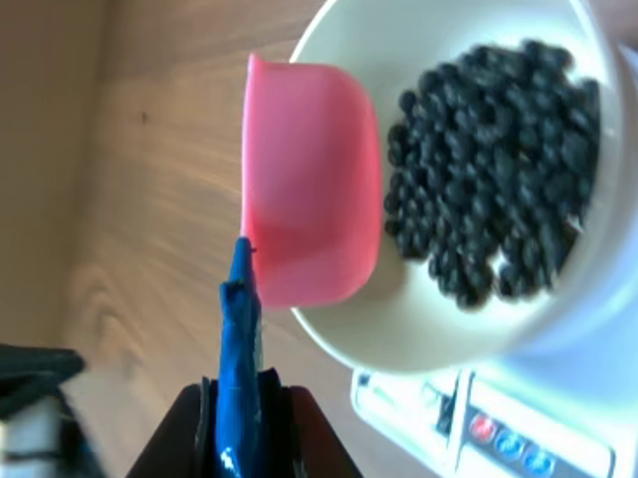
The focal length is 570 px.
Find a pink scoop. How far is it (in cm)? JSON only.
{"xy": [311, 128], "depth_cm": 14.2}
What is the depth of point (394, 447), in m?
0.334
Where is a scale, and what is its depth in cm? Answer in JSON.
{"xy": [530, 424], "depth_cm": 24.4}
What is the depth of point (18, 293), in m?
0.927
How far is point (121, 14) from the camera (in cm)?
83.5
